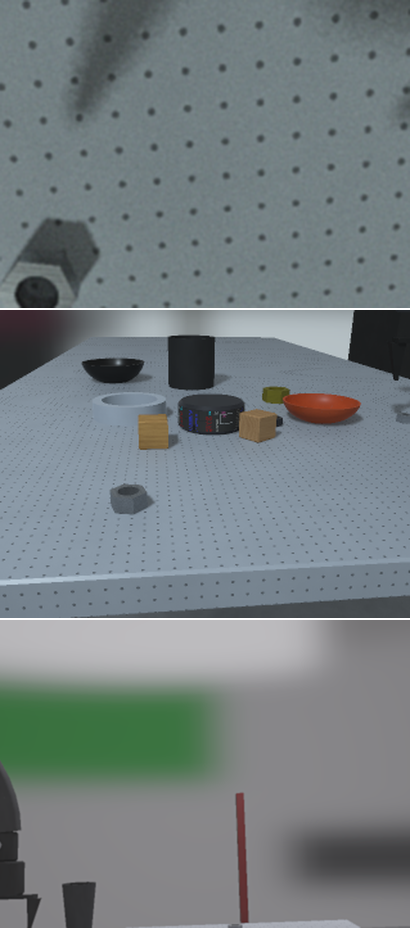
estimated depth of the nut seen at (35,305)	15 cm
pixel (132,226) z distance from camera	15 cm
the nut seen at (35,305) → pixel (318,218) length	8 cm
distance between pixel (277,269) and pixel (107,57)	8 cm
pixel (277,269) depth	16 cm
depth at pixel (107,57)	14 cm
